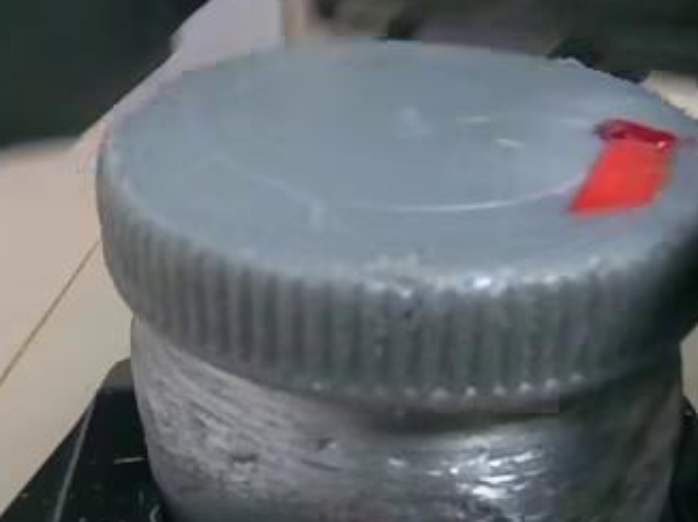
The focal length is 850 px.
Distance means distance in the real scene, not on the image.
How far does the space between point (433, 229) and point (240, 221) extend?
12 millimetres

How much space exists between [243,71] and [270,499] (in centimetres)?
3.6

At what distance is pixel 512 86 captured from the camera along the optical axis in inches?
2.80

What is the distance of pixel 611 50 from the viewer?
0.089 m

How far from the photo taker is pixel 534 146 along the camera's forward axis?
6.2cm

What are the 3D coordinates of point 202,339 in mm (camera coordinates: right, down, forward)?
(-9, 5, 54)

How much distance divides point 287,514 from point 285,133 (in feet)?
0.091

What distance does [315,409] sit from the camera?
54 mm

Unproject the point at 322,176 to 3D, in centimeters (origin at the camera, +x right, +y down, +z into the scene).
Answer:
(-0.2, -0.6, 5.8)

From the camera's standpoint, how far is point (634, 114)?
67 mm

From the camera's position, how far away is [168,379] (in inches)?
2.32

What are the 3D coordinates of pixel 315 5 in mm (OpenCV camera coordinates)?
(-4, -32, 108)

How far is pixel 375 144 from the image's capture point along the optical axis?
6.2 centimetres

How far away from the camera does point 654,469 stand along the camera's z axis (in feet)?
0.201

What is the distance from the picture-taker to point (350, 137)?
0.063 metres

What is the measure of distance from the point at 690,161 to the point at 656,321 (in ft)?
0.046

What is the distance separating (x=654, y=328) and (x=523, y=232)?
0.010m
